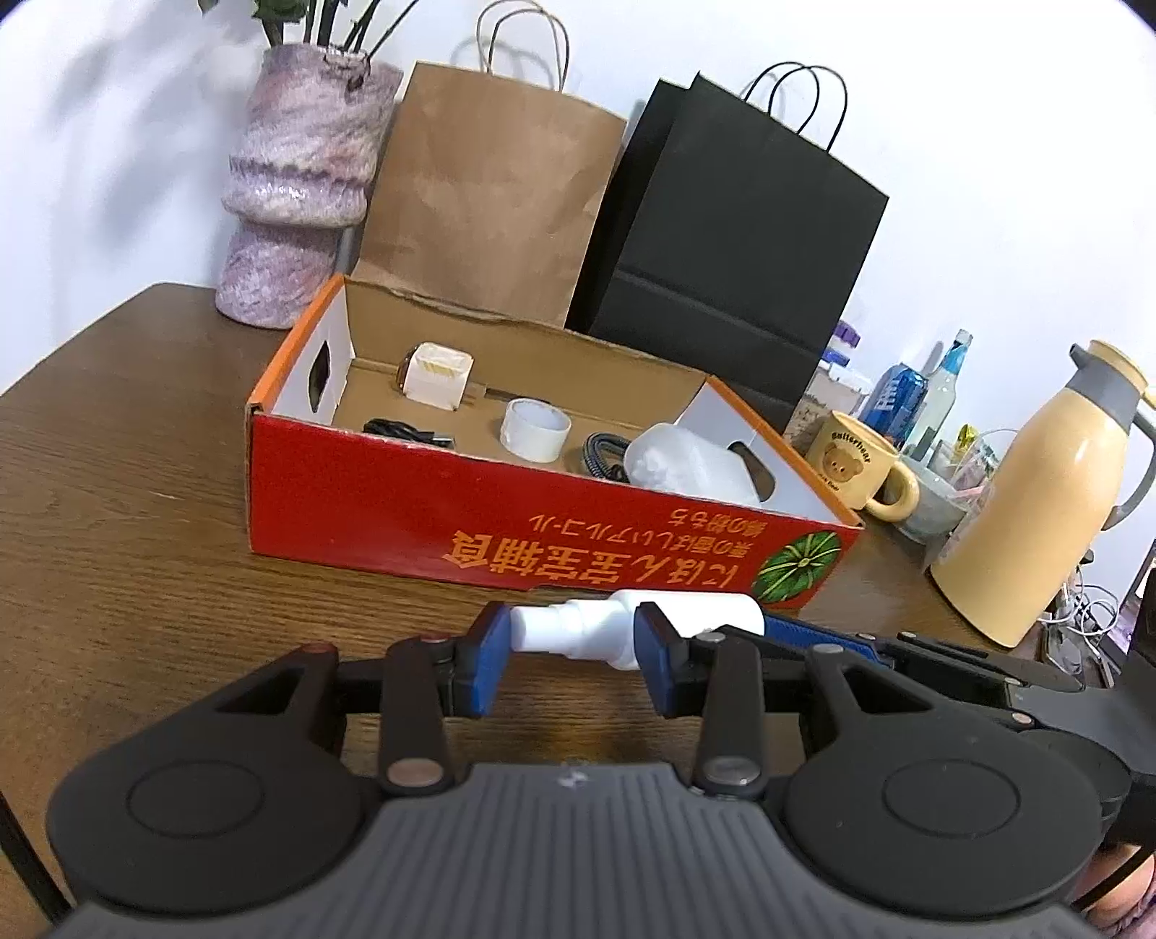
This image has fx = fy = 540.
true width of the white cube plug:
47 millimeters
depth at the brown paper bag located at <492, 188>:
414 millimeters
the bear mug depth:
520 millimeters
